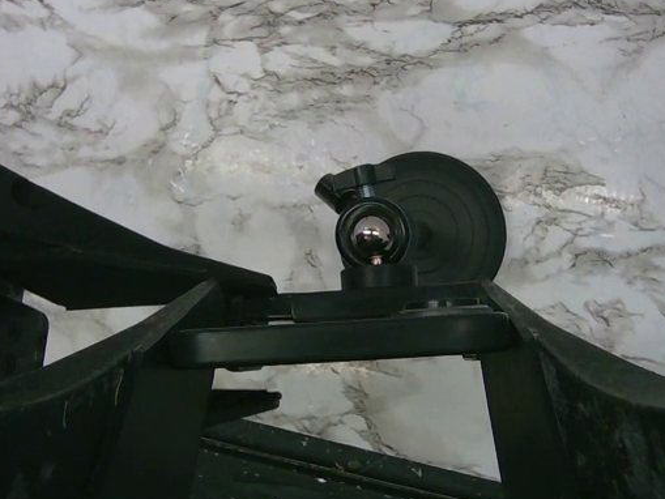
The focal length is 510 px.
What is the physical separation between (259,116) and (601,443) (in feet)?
1.15

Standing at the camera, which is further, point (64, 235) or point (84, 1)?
point (84, 1)

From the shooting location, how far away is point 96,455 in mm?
85

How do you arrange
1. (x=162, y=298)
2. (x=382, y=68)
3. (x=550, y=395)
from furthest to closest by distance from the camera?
(x=382, y=68) → (x=162, y=298) → (x=550, y=395)

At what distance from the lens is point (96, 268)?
147 mm

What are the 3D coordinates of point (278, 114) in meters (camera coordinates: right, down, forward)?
(-0.039, -0.099, 0.376)

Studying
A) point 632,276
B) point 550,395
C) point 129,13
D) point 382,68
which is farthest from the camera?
point 129,13

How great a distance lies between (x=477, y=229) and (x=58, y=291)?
245 mm

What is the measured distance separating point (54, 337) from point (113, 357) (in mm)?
373

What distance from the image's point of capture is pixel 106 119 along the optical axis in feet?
1.34

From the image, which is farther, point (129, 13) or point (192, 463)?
point (129, 13)

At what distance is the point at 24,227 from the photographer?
5.15 inches

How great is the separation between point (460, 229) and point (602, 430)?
10.80 inches

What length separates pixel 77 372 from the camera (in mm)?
90

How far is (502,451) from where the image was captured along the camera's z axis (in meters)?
0.12

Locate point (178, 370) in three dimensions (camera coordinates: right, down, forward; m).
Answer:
(-0.034, 0.027, 0.117)

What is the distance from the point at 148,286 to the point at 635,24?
339mm

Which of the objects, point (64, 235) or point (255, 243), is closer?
point (64, 235)

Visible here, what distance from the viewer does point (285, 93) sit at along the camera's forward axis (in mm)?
374

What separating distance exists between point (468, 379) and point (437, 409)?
0.098 ft

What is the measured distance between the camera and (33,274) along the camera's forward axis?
147 mm

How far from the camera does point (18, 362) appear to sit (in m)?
0.17

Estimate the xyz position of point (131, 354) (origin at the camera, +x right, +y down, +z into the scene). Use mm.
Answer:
(-37, 19, 98)
